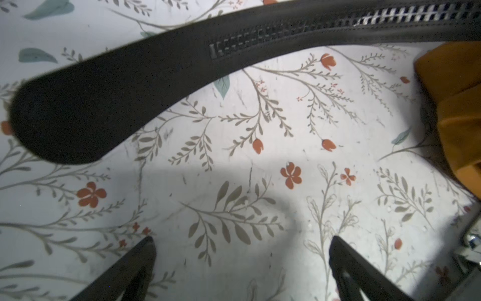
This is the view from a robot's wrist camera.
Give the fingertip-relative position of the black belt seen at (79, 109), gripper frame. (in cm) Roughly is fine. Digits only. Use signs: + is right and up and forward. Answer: [-10, 6, 4]
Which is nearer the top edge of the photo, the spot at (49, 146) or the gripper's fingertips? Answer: the spot at (49, 146)
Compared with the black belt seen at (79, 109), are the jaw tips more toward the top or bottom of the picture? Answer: bottom
